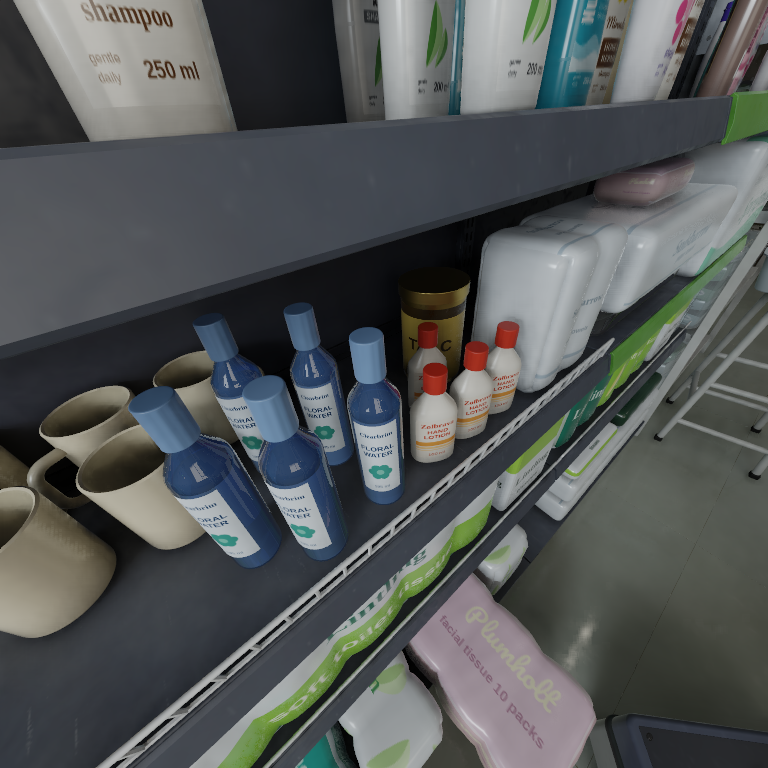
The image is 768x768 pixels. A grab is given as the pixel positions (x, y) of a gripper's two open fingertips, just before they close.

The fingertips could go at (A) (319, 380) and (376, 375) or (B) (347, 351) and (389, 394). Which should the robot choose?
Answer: B

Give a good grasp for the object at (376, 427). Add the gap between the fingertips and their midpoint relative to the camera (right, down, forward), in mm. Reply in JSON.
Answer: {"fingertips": [[340, 377], [399, 370]], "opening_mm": 46, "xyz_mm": [-11, -8, 238]}

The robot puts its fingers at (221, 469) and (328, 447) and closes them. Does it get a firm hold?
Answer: No

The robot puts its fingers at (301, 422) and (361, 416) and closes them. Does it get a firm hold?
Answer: No

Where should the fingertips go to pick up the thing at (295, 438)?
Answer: [[247, 440], [310, 418]]

